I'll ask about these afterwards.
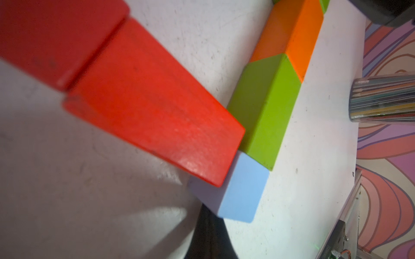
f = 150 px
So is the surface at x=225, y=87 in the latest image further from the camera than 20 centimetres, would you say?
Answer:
No.
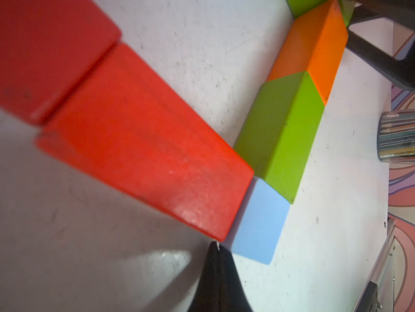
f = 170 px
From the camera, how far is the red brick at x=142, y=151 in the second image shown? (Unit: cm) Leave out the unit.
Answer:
5
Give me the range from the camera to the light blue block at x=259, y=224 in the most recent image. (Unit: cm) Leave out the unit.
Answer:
8
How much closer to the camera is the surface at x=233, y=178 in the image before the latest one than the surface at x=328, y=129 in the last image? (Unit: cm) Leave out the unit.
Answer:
10
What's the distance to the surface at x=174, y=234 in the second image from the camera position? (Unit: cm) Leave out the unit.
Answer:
8
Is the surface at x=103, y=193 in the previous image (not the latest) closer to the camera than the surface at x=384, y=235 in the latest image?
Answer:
Yes.
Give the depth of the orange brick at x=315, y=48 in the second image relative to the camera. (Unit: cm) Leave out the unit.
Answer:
9
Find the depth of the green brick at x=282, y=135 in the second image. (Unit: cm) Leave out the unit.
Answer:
8
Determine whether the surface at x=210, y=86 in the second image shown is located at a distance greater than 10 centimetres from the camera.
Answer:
No.
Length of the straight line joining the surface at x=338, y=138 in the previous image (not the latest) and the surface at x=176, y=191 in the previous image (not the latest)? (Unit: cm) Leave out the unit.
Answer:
31
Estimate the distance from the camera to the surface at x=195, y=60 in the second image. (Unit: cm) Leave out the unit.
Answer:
8
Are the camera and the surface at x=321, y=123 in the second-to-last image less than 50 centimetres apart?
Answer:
Yes.
